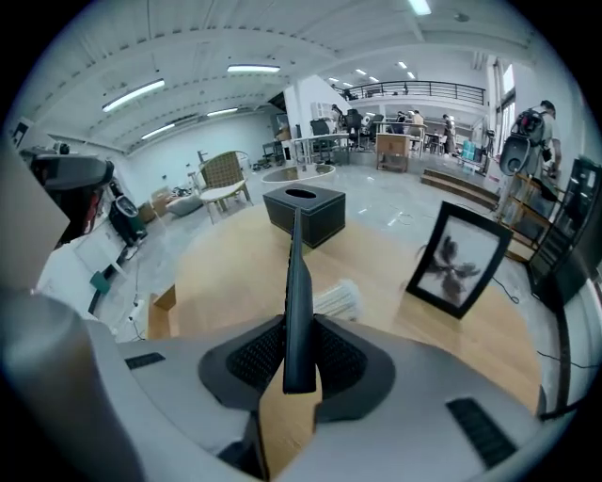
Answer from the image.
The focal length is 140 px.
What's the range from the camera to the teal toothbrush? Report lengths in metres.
No teal toothbrush in view.

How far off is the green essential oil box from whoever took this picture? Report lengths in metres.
Green essential oil box not found.

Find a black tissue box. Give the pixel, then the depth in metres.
(306, 216), 0.3 meters

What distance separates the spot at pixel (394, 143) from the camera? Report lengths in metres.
2.1 meters.

